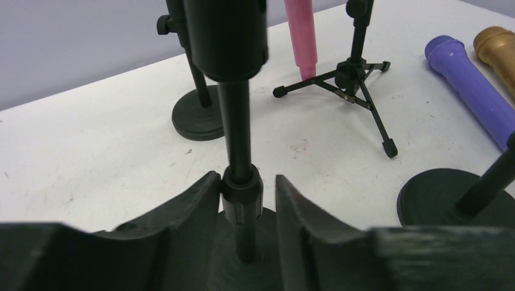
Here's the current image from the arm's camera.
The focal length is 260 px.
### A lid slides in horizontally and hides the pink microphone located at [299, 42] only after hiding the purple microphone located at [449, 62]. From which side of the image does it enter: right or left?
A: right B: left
A: right

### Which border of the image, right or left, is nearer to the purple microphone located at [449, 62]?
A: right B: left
A: right

